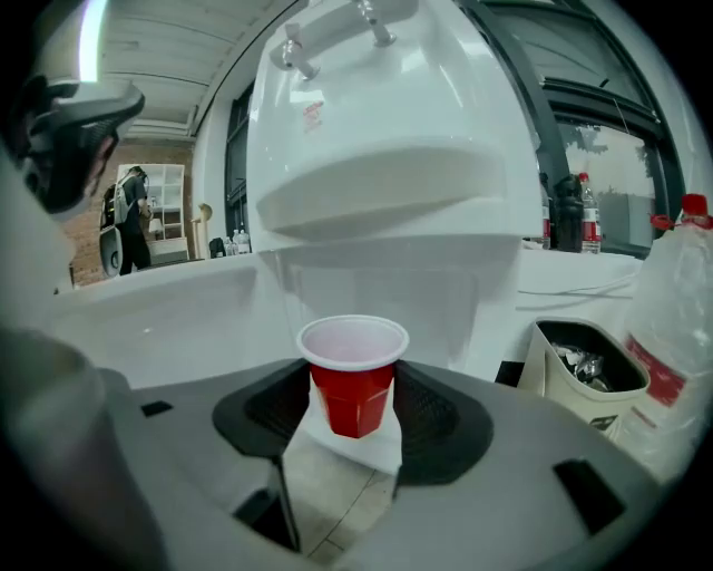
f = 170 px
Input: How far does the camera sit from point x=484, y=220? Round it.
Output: 9 cm.
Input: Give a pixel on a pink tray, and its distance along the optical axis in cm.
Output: Not in view.
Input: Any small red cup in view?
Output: Yes.
